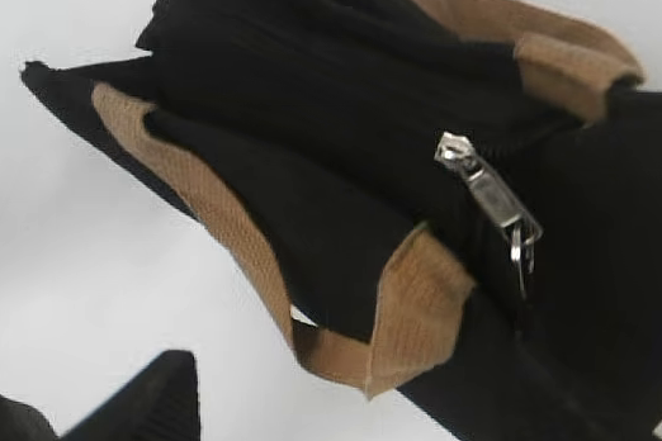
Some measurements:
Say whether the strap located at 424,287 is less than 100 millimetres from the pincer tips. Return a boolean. true
